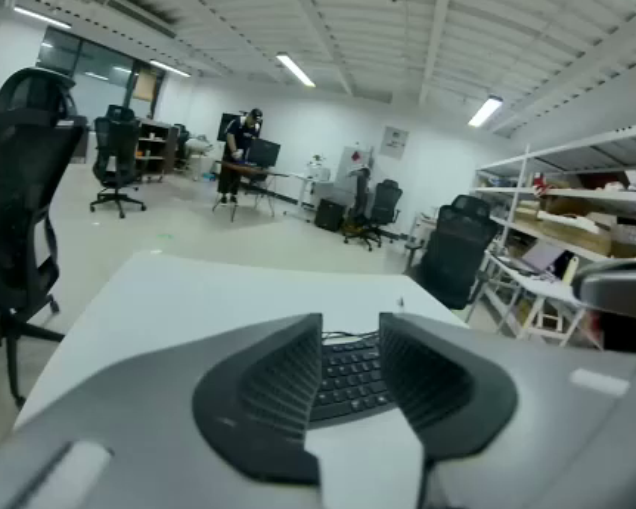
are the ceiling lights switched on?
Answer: yes, they're on
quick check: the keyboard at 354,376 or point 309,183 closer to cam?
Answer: the keyboard at 354,376
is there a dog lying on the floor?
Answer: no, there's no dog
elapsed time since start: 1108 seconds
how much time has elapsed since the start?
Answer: 1108 seconds
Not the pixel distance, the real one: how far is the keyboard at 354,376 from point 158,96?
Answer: 27.2 feet
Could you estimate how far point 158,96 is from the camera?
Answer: 16.6 feet
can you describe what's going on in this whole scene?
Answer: it's a bright, white-walled workspace seen from just behind a gripper's two black fingers, with a white table and a black keyboard below. someone in a cap stands at a desk at the back, and black office chairs are scattered around. on the right, shelves hold boxes and assorted clutter.
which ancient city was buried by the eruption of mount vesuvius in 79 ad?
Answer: pompeii was buried by that eruption.
